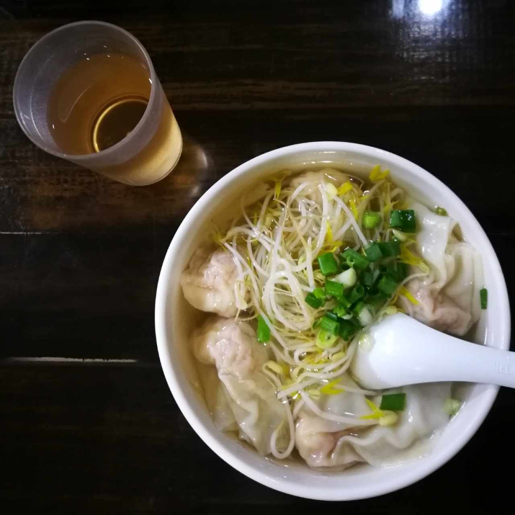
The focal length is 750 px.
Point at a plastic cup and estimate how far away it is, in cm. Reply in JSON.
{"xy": [138, 143], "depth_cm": 40.9}
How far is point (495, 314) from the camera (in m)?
0.37
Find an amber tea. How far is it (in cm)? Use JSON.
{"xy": [112, 116], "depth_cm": 45.2}
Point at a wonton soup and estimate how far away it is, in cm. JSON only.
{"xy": [325, 312], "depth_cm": 38.7}
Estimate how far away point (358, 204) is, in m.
0.40
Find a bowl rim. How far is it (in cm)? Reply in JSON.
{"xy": [200, 427], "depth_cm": 36.2}
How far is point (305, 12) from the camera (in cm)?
46.6
